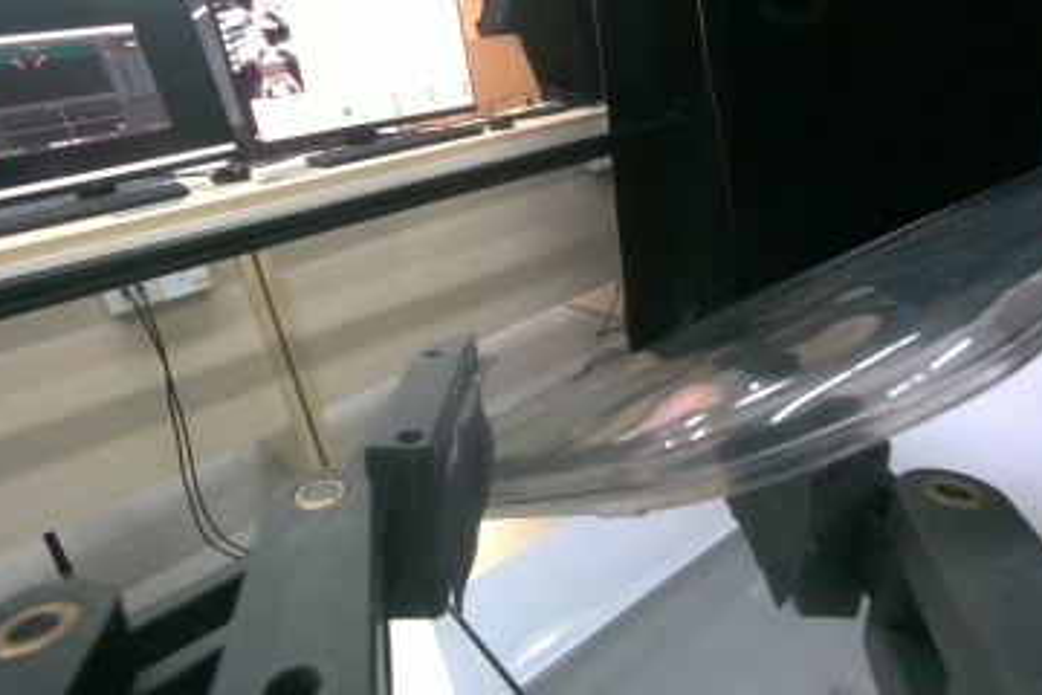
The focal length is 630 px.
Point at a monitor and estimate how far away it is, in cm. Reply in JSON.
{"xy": [340, 68], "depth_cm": 151.4}
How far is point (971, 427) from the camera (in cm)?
34.8
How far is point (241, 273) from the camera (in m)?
1.228
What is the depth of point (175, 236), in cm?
85.4
